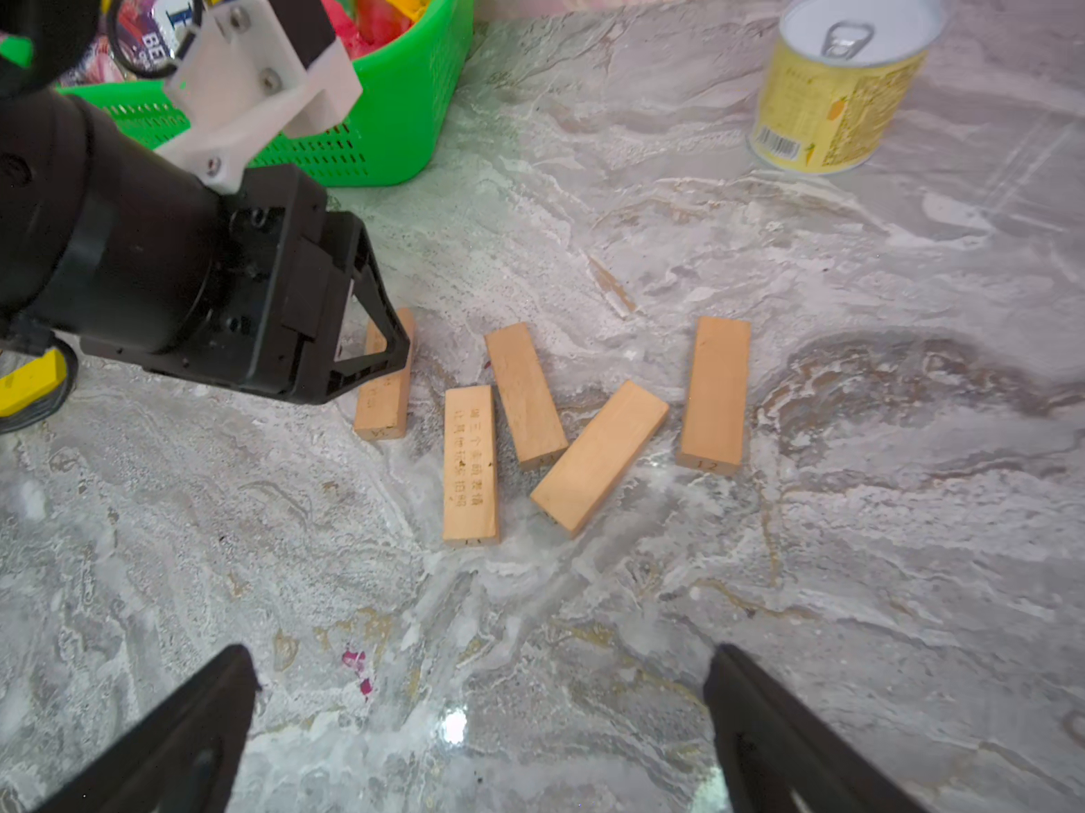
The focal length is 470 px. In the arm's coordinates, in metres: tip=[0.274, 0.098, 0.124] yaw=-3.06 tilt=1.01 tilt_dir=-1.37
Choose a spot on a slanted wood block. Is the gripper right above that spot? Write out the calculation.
Slanted wood block: pixel (721, 359)
Where the gripper would land: (524, 691)
Error right in the image ~ 0.103 m
Error up in the image ~ 0.132 m
Image right, in the arm's axes = (cos(yaw), sin(yaw)) = (cos(-3.06), sin(-3.06)) = (-0.997, -0.082)
Image up, in the arm's axes = (-sin(yaw), cos(yaw)) = (0.082, -0.997)
Move = error right * image right + error up * image up = 0.103 * (-0.997, -0.082) + 0.132 * (0.082, -0.997) = (-0.092, -0.140) m
Goal = tip + move = (0.274, 0.098) + (-0.092, -0.140) = (0.182, -0.042) m
Length of the move = sqrt((-0.092)**2 + (-0.140)**2) = 0.168 m
Lined up (within 0.02 m)? 0.168 >= 0.02, so no
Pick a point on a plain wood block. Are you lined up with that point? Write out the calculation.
Plain wood block: pixel (601, 455)
Where the gripper would land: (524, 691)
Error right in the image ~ 0.041 m
Error up in the image ~ 0.090 m
Image right, in the arm's axes = (cos(yaw), sin(yaw)) = (cos(-3.06), sin(-3.06)) = (-0.997, -0.082)
Image up, in the arm's axes = (-sin(yaw), cos(yaw)) = (0.082, -0.997)
Move = error right * image right + error up * image up = 0.041 * (-0.997, -0.082) + 0.090 * (0.082, -0.997) = (-0.033, -0.093) m
Goal = tip + move = (0.274, 0.098) + (-0.033, -0.093) = (0.241, 0.005) m
Length of the move = sqrt((-0.033)**2 + (-0.093)**2) = 0.099 m
Lined up (within 0.02 m)? 0.099 >= 0.02, so no
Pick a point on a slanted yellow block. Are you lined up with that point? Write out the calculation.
Slanted yellow block: pixel (28, 382)
Where the gripper would land: (524, 691)
Error right in the image ~ -0.321 m
Error up in the image ~ 0.163 m
Image right, in the arm's axes = (cos(yaw), sin(yaw)) = (cos(-3.06), sin(-3.06)) = (-0.997, -0.082)
Image up, in the arm's axes = (-sin(yaw), cos(yaw)) = (0.082, -0.997)
Move = error right * image right + error up * image up = -0.321 * (-0.997, -0.082) + 0.163 * (0.082, -0.997) = (0.333, -0.136) m
Goal = tip + move = (0.274, 0.098) + (0.333, -0.136) = (0.607, -0.038) m
Length of the move = sqrt(0.333**2 + (-0.136)**2) = 0.360 m
Lined up (within 0.02 m)? 0.360 >= 0.02, so no
